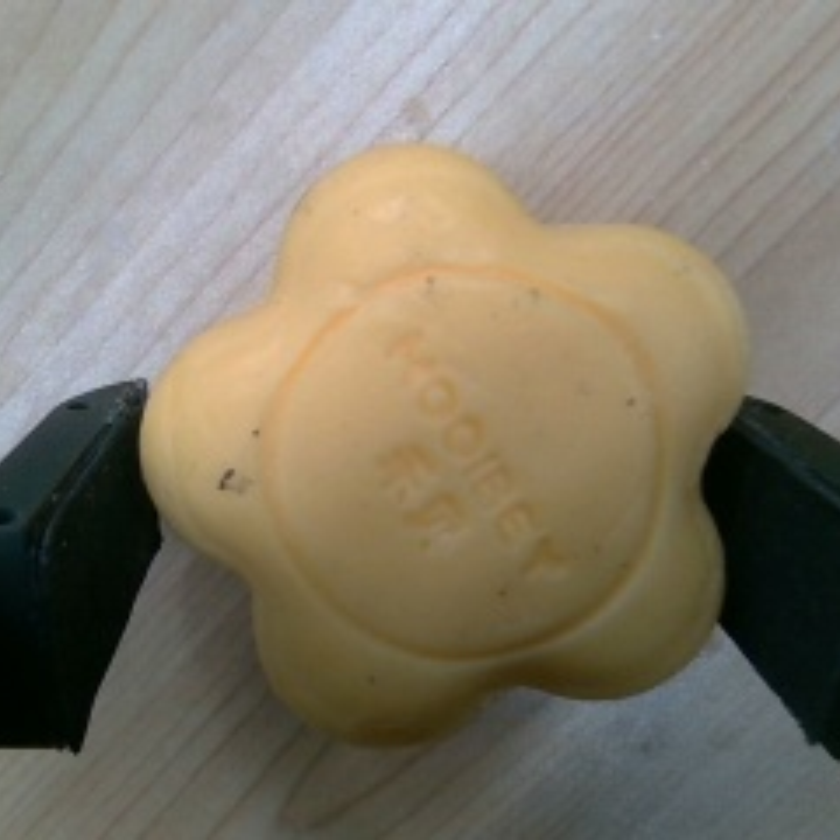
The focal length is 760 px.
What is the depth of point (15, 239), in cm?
10.7
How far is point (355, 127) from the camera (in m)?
0.102
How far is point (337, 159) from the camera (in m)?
0.103
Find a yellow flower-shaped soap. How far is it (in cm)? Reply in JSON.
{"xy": [428, 435], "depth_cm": 6.0}
